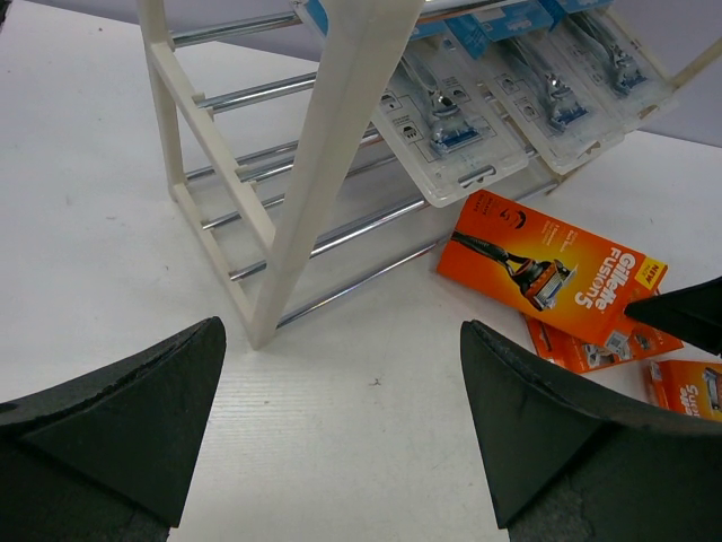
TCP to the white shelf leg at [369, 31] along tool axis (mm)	36
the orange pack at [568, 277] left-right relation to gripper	right
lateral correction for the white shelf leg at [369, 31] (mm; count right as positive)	7
